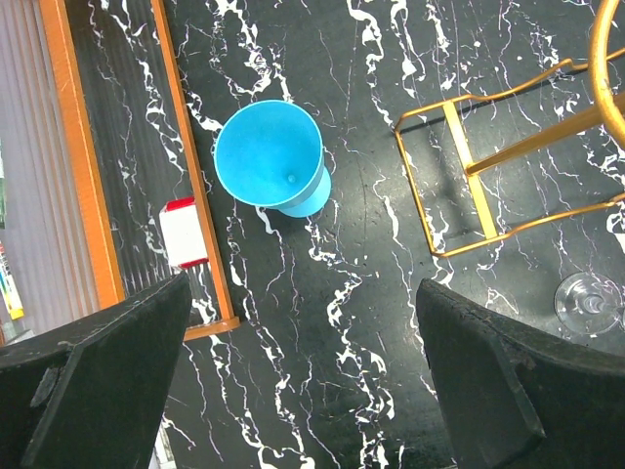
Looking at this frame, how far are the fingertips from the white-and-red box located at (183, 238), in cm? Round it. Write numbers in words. Thirty-three centimetres.
